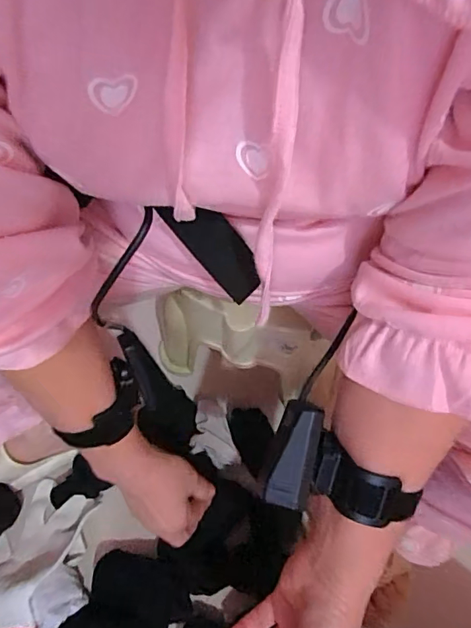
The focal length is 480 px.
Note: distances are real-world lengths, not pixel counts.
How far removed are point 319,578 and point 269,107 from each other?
297mm

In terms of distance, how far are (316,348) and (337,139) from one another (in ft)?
1.165

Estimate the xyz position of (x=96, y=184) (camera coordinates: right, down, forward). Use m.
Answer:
(-0.078, -0.072, 0.270)

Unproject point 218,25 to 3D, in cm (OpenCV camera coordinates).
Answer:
(-0.6, -10.9, 18.5)

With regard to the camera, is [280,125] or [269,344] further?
[269,344]

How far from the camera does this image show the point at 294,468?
322 millimetres

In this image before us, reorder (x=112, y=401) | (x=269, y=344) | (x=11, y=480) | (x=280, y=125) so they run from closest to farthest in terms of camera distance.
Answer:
(x=280, y=125), (x=112, y=401), (x=269, y=344), (x=11, y=480)

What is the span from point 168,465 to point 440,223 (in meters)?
0.345

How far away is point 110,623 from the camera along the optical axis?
1.794 ft

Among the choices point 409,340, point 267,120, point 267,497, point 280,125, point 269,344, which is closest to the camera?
point 280,125

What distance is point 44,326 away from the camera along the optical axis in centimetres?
30.3

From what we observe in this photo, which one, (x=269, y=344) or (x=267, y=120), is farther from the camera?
(x=269, y=344)

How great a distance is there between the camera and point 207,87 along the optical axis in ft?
0.704

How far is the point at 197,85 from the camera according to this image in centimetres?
21.4

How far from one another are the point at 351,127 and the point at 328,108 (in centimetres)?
1.2

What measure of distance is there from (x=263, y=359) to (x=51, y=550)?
0.348m

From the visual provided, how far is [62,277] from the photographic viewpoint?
29.8 cm

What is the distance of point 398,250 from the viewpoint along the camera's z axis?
27.2 centimetres

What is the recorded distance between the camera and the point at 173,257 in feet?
1.156

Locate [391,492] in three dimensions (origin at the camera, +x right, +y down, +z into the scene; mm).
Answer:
(99, 113, 306)

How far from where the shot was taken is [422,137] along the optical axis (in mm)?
207

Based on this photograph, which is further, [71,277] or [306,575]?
[306,575]

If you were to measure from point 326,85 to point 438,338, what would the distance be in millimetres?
144
